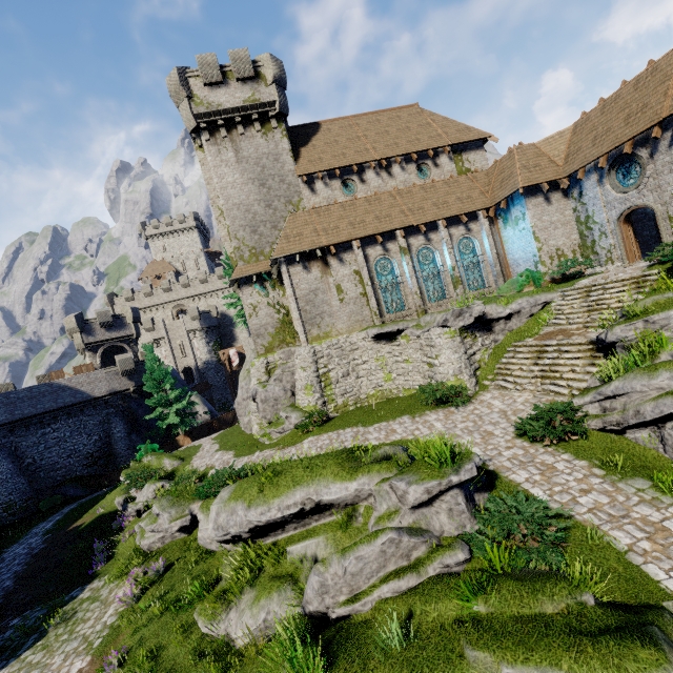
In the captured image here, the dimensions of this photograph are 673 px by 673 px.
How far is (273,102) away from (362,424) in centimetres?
2252

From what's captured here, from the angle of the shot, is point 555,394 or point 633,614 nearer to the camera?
point 633,614

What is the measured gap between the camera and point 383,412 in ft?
56.9

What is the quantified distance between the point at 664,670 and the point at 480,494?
15.7 feet

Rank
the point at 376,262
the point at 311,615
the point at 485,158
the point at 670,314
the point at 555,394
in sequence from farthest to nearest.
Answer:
the point at 485,158, the point at 376,262, the point at 555,394, the point at 670,314, the point at 311,615

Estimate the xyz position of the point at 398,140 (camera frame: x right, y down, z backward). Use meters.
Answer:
(4.73, -15.09, -25.89)

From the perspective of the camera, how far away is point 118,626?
1146 cm

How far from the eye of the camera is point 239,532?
11031 millimetres

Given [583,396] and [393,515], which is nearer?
[393,515]

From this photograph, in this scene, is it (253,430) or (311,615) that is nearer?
(311,615)

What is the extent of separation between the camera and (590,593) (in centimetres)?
525

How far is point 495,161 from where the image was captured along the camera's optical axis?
24328mm

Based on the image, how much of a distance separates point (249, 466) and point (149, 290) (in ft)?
166

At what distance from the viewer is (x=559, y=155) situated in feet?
68.5

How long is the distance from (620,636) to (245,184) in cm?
2629

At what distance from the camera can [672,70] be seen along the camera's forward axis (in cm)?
1509

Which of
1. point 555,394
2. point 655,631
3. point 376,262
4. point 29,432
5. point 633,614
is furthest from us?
point 29,432

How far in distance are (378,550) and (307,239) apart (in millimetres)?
18029

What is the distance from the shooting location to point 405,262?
21.8 m

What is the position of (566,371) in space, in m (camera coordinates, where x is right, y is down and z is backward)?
(9.12, 1.40, -13.35)

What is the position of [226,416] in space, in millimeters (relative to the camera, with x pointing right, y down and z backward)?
(-11573, 8472, -35438)

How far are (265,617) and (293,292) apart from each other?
15907mm

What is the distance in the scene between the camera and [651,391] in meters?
8.97
